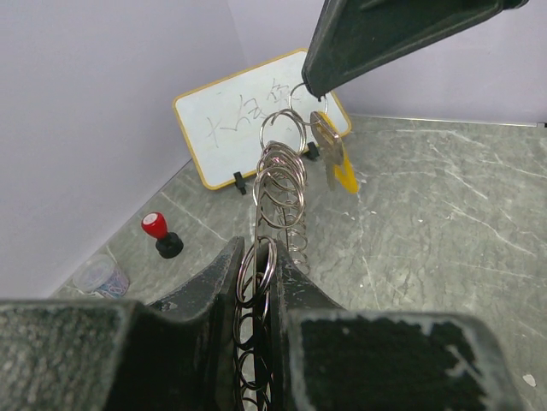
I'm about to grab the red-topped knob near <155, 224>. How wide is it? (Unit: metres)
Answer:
around 0.043 metres
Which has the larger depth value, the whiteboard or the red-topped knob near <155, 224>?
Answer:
the whiteboard
